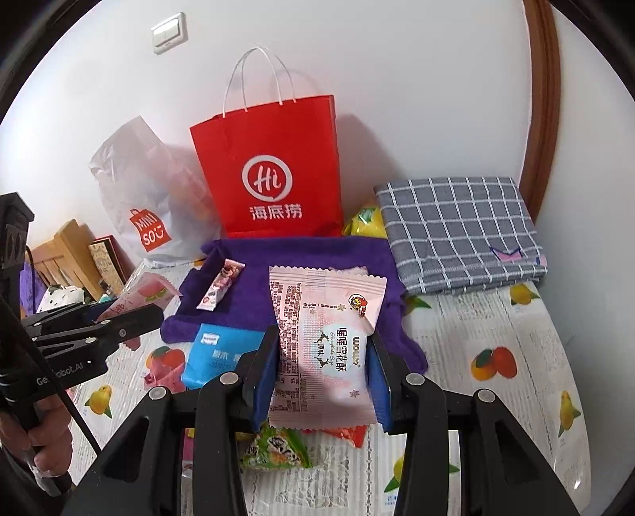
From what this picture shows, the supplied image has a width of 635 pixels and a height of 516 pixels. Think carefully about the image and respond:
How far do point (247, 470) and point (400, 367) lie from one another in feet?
0.818

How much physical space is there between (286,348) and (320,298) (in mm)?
27

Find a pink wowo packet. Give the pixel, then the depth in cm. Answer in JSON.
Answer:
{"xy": [330, 341], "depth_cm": 10.4}

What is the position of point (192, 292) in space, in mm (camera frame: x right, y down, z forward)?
(-217, 37, 365)

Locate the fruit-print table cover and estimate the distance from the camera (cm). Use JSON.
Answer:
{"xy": [516, 318], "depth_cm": 30.1}

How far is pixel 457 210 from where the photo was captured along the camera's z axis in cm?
41.1

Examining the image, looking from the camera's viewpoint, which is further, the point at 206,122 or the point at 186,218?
the point at 186,218

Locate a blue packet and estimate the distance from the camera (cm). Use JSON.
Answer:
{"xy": [218, 353], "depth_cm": 25.4}

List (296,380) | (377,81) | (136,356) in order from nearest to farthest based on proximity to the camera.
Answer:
1. (296,380)
2. (136,356)
3. (377,81)

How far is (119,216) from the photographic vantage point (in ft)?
1.228

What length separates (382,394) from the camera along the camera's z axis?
0.251 ft

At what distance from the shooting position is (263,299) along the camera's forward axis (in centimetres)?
38.3

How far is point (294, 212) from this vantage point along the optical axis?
0.409 meters

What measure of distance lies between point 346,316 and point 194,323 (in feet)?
1.016

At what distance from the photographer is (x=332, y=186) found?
14.71 inches

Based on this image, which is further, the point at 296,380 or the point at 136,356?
the point at 136,356

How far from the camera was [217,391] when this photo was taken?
6.9 centimetres

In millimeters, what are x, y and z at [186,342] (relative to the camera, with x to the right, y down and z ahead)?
(-218, 115, 335)

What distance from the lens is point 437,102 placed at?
1.173ft

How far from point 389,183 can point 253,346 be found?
37.6cm
